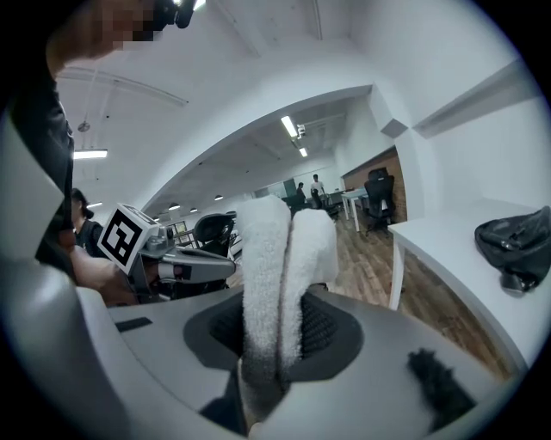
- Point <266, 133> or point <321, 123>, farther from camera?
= point <266, 133>
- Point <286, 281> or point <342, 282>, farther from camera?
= point <342, 282>
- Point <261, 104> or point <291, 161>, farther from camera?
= point <291, 161>
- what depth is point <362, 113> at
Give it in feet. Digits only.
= 5.8
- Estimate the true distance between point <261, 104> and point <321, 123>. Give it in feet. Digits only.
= 8.1
